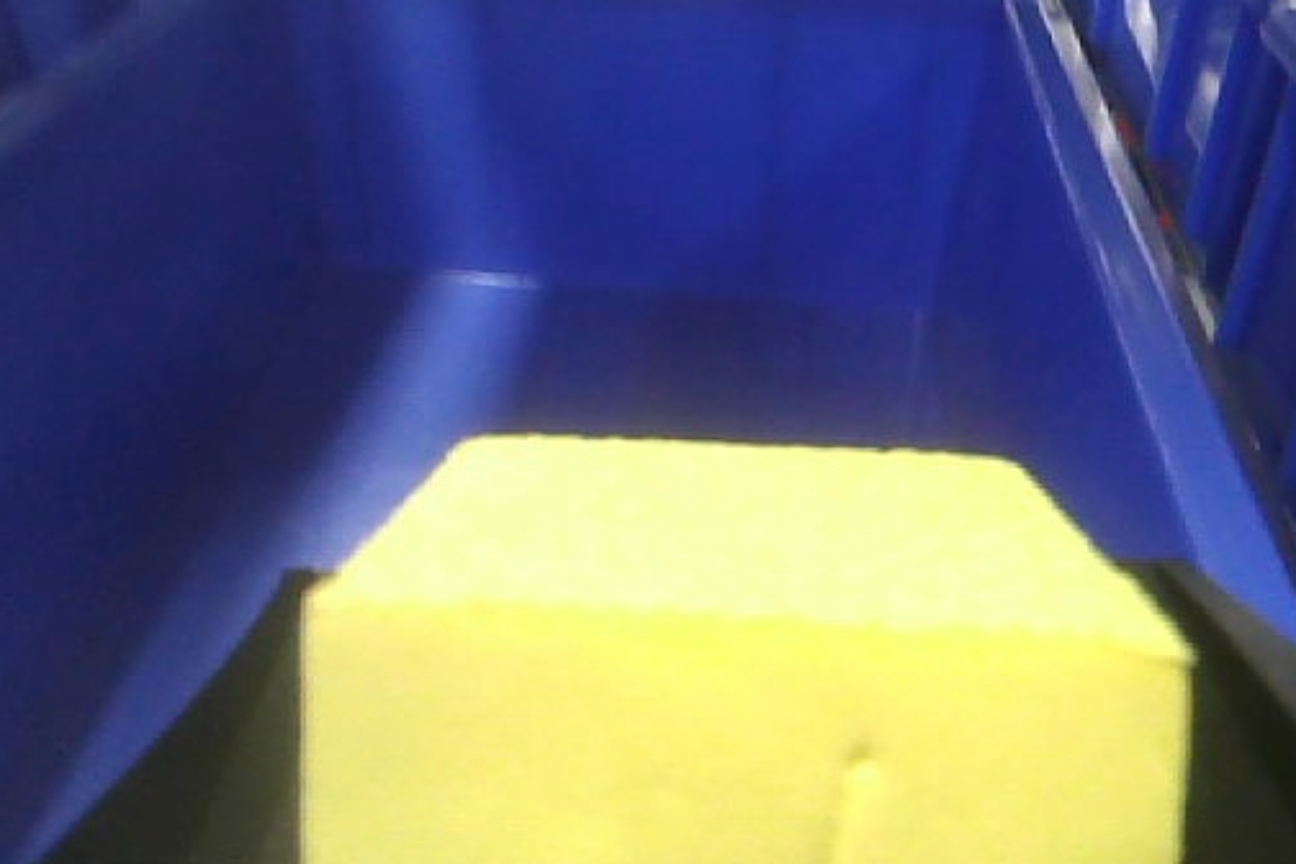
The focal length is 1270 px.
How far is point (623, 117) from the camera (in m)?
0.60
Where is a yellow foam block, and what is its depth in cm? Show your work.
Position in the image: (657, 700)
Endpoints: (304, 700), (1186, 700)
Size in pixels = 1186 - 304 = 882 px
True size ≈ 5.1 cm
Depth = focal length × true size / size in pixels = 1270 × 5.1 / 882 = 7.3 cm
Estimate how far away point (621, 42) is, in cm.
58.0
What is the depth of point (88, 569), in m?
0.44
